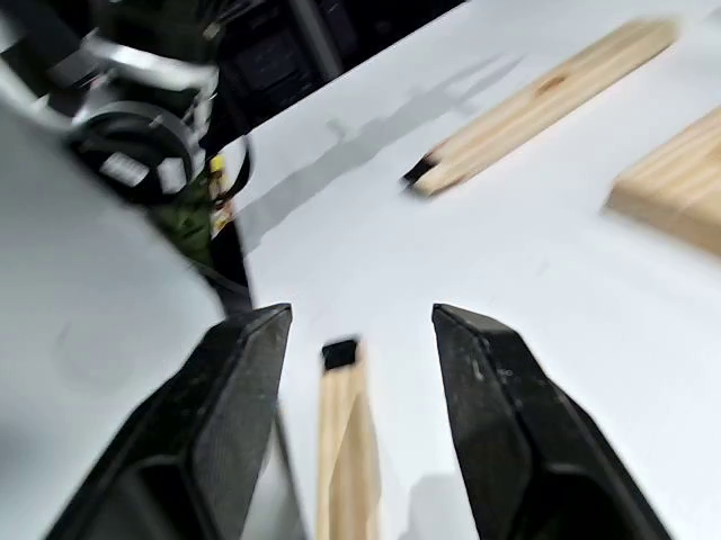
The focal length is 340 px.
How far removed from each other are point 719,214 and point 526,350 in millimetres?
169

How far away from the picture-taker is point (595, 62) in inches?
10.97

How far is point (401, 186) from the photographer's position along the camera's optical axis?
292 millimetres

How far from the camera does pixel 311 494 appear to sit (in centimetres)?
16.6

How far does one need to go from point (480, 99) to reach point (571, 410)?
13.77 inches

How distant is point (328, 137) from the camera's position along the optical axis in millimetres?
414

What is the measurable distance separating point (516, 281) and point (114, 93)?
0.898 ft

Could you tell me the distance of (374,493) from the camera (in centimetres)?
15.4

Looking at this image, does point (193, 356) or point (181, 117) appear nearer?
point (193, 356)

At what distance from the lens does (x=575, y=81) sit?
27.5cm

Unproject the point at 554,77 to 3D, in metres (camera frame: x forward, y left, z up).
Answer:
(0.291, -0.166, 0.181)

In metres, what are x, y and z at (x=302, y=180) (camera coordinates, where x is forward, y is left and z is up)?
(0.374, 0.063, 0.119)

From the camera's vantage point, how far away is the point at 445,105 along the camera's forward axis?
13.86 inches

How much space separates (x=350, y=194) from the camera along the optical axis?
318 millimetres

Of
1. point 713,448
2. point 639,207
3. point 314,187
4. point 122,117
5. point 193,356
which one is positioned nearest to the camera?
point 193,356

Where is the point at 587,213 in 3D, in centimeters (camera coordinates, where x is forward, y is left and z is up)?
(19.8, -13.1, 4.4)

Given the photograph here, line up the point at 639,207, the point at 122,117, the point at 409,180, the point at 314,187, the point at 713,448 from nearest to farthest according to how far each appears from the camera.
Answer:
the point at 713,448, the point at 639,207, the point at 122,117, the point at 409,180, the point at 314,187

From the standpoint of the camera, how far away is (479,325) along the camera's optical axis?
0.07 m

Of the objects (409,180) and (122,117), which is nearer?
(122,117)

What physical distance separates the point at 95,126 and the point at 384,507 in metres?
0.28

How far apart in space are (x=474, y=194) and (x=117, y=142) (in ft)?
0.80

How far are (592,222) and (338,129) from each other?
0.32 metres

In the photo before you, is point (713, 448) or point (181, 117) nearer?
point (713, 448)
